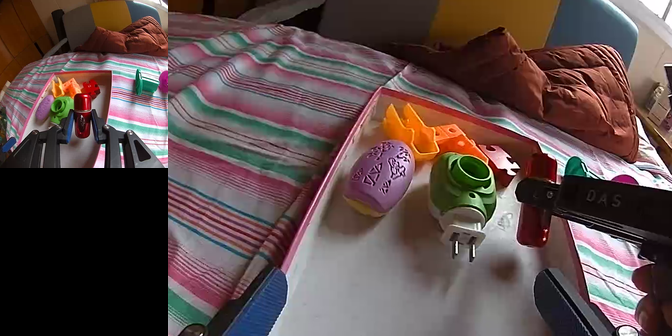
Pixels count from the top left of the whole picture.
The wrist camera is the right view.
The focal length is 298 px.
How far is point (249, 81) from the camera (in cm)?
30.9
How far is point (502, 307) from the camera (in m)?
0.184
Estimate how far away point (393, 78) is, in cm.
37.8
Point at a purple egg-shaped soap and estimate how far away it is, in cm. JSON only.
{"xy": [381, 177], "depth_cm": 20.6}
